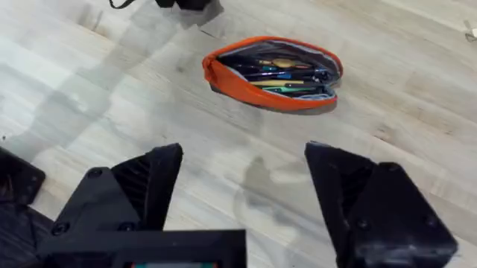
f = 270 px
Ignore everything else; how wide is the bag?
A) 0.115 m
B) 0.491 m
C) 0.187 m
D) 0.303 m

A

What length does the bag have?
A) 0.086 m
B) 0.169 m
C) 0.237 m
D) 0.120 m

C

